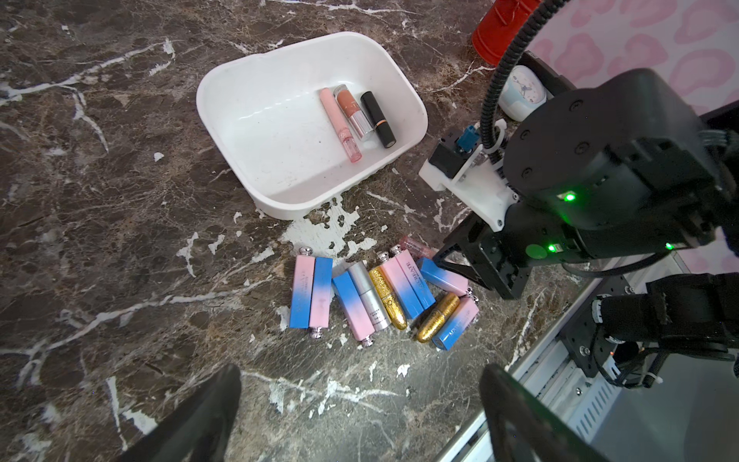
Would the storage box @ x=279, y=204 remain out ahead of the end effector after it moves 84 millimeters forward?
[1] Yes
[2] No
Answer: [1] Yes
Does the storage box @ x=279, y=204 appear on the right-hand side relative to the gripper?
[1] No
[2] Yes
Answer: [1] No
